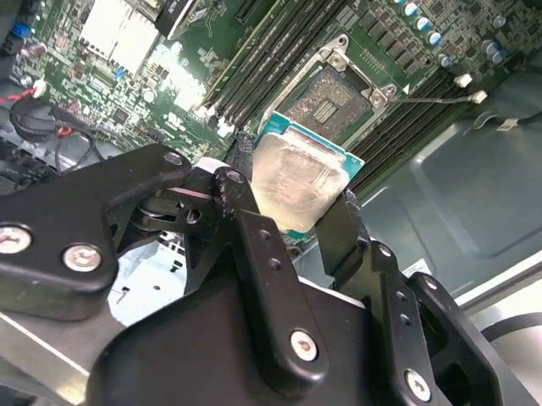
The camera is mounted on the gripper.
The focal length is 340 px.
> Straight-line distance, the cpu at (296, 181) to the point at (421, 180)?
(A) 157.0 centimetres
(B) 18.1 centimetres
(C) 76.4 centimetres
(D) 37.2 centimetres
B
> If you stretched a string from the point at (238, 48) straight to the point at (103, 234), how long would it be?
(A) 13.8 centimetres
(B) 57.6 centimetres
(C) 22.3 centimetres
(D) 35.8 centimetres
C
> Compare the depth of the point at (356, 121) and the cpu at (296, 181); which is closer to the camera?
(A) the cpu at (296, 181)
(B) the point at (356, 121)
A
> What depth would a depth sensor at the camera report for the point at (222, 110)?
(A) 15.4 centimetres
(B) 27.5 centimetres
B
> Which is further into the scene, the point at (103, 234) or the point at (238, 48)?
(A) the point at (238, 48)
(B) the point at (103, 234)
A
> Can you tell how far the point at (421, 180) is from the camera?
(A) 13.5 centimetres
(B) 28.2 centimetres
B
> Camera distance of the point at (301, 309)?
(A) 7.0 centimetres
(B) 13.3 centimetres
A
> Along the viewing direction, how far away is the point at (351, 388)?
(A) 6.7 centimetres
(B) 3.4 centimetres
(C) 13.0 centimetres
A
